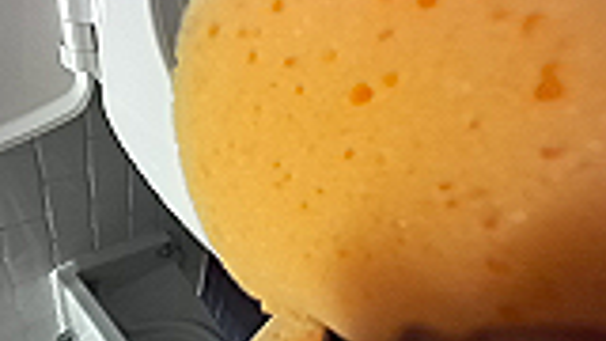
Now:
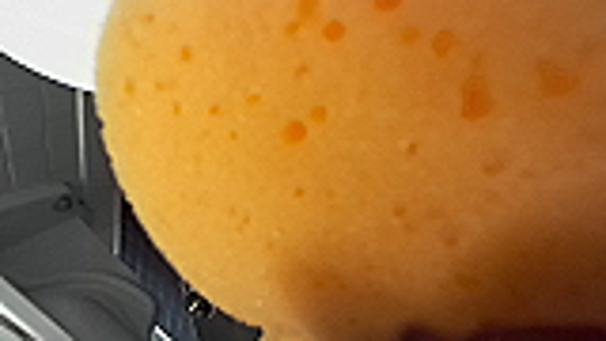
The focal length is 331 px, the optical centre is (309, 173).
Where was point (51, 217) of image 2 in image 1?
[154, 262]
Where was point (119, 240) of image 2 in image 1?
[203, 282]
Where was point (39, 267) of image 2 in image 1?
[141, 310]
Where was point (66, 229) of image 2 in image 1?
[164, 273]
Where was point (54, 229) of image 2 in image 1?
[155, 272]
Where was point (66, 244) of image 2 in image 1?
[163, 288]
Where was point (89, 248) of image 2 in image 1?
[181, 294]
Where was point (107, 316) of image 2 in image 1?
out of view
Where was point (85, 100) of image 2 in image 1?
hidden
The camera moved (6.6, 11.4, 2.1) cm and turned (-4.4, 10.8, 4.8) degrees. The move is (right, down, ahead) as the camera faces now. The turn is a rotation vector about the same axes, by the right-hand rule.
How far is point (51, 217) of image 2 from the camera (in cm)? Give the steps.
In image 1: (154, 262)
Lens distortion: small
Without the rotation = (154, 262) rotated by (4.4, -10.8, -4.8) degrees = (82, 260)
Disparity in y = 260 - 217 = 43 px
Pixels from centre = 260 - 173 = 87 px
Depth = (focal length * move down - pixels from centre * move ahead) / disparity = (331 * 11.4 - 87 * 2.1) / 43 = (3773.4 - 182.7) / 43 = 3590.7 / 43 = 83.5 cm
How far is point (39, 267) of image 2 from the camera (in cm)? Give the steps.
In image 1: (141, 310)
Lens distortion: small
Without the rotation = (141, 310) rotated by (4.4, -10.8, -4.8) degrees = (73, 313)
Disparity in y = 313 - 267 = 46 px
Pixels from centre = 313 - 173 = 140 px
Depth = (focal length * move down - pixels from centre * move ahead) / disparity = (331 * 11.4 - 140 * 2.1) / 46 = (3773.4 - 294) / 46 = 3479.4 / 46 = 75.6 cm
